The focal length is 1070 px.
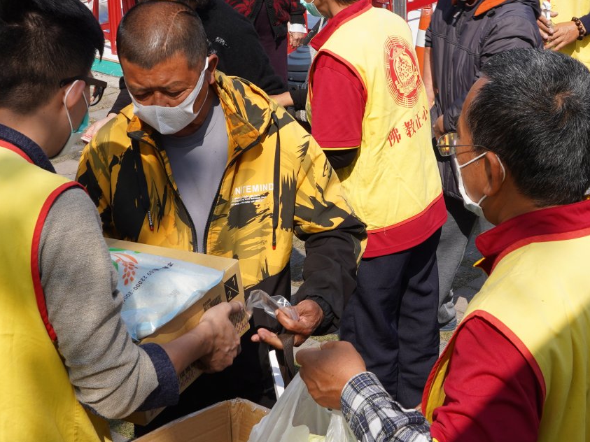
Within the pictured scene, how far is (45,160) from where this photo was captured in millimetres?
2309

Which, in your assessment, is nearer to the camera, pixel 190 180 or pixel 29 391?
pixel 29 391

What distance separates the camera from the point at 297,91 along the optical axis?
600 cm

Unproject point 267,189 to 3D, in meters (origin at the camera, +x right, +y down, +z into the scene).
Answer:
(-0.08, -0.09, 3.03)

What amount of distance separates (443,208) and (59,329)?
2.56 metres

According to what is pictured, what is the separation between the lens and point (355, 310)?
4.44 meters

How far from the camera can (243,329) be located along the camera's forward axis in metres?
2.60

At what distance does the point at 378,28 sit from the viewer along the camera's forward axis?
416cm

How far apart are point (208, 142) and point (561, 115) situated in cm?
123

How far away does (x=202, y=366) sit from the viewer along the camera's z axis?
8.23 ft

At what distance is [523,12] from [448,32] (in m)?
0.38

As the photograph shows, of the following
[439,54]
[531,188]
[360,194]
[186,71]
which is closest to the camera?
[531,188]

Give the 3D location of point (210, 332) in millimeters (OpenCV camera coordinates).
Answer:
(-190, 251, 2433)

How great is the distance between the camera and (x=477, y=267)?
2.11 meters

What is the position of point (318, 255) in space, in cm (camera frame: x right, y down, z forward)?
(7, 10, 309)

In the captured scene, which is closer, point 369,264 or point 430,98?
point 369,264

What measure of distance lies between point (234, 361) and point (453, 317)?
287 cm

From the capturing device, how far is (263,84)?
4956 mm

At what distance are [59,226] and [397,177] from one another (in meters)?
2.27

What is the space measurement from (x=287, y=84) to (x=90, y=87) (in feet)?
14.7

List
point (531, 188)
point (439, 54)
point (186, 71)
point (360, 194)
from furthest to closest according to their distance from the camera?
point (439, 54)
point (360, 194)
point (186, 71)
point (531, 188)

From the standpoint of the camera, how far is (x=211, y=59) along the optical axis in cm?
290

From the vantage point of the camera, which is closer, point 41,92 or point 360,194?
point 41,92
